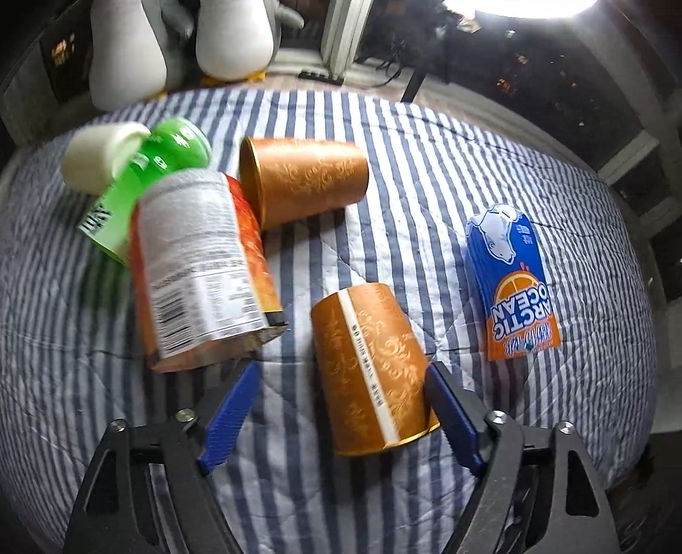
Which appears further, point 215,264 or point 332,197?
point 332,197

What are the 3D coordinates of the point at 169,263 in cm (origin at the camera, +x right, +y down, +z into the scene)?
(-7.6, -1.2, 9.8)

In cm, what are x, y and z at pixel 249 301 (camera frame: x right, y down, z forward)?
(-4.0, 0.5, 11.0)

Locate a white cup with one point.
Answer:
[98, 155]

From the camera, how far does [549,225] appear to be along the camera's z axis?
281 millimetres

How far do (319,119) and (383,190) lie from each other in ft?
0.399

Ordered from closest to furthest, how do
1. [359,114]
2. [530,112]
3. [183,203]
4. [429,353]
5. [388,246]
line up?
[183,203]
[429,353]
[388,246]
[359,114]
[530,112]

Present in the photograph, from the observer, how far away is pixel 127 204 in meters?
0.126

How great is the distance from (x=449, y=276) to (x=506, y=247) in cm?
5.9

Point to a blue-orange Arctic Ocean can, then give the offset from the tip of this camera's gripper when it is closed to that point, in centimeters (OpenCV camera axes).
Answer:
(514, 281), offset (12.9, -4.1, 3.5)

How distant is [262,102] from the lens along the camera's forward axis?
0.805 feet

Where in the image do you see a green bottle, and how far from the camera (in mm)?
[145,191], 105 mm

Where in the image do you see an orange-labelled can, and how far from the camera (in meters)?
[200,272], 0.101 meters

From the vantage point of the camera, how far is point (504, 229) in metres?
0.173

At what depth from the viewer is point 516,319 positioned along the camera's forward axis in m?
0.159

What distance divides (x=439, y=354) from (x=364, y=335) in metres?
0.095

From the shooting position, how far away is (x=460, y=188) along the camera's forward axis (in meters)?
0.257

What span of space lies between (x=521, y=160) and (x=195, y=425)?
1.620 feet

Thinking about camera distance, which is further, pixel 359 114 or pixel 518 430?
pixel 359 114

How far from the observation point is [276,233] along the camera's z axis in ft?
0.645

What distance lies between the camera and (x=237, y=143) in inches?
8.69
